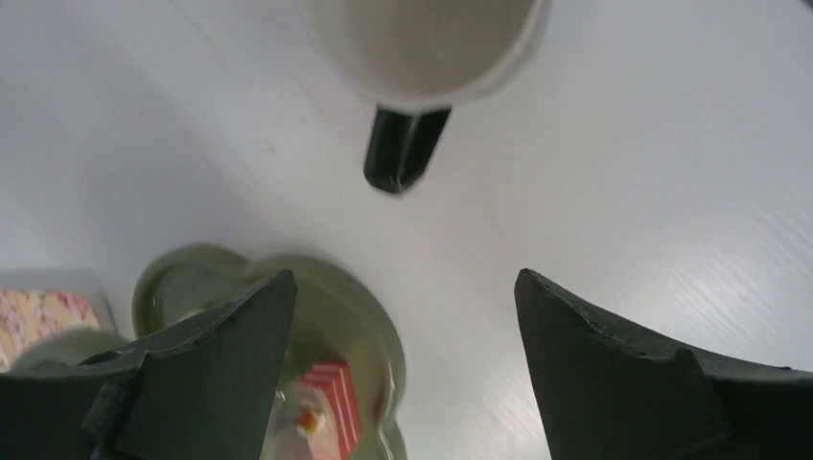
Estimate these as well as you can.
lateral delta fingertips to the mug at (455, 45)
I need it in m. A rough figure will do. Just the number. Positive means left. -0.03
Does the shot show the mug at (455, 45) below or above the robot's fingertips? above
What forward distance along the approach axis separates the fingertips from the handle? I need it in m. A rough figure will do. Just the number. 0.05
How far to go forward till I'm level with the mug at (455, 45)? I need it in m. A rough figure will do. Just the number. 0.14
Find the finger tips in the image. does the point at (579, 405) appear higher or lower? lower
